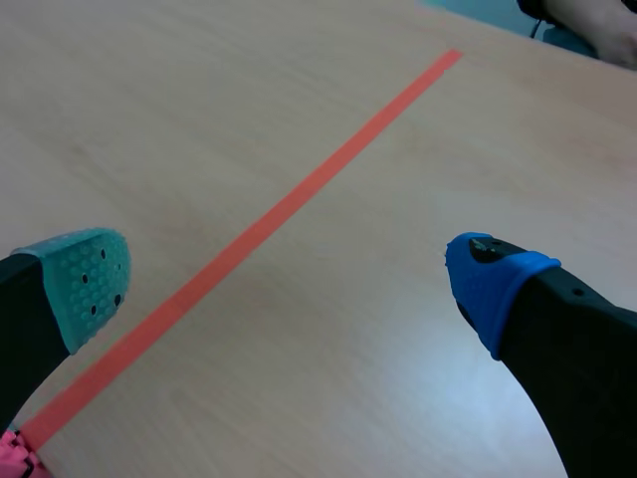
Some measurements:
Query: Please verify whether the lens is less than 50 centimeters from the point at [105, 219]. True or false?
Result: True.
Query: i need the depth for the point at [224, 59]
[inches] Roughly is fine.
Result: I'd say 20 inches.
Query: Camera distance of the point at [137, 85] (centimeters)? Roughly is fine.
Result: Roughly 48 centimeters.
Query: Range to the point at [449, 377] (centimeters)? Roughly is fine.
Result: The depth is 27 centimeters.
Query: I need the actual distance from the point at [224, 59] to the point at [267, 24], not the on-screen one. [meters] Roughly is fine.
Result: It's about 0.10 meters.
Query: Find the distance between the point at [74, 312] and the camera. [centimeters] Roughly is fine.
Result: About 9 centimeters from the camera.
